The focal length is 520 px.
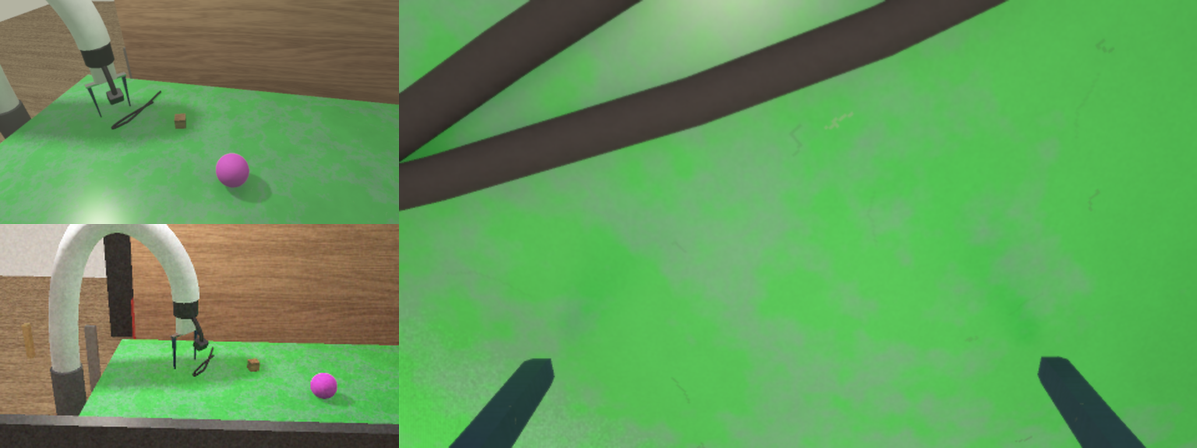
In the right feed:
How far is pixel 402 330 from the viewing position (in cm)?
9.3

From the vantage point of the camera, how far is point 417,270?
0.088m

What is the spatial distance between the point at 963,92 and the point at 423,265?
92mm

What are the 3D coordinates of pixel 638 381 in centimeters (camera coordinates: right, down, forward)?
(-3.0, 2.9, 9.7)

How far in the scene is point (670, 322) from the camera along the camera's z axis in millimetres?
92

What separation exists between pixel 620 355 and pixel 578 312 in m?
0.011

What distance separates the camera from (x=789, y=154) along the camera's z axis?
79mm

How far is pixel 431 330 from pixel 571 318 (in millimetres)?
26

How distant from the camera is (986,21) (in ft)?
0.235

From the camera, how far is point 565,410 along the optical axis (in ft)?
0.327

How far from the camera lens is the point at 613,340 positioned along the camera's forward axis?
0.306 feet

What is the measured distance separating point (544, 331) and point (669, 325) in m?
0.022

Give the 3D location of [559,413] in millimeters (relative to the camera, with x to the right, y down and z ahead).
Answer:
(-46, 37, 100)

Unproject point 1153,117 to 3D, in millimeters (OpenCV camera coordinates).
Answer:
(53, -16, 77)

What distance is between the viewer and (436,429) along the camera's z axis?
4.01 inches

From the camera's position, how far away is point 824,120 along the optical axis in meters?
0.077
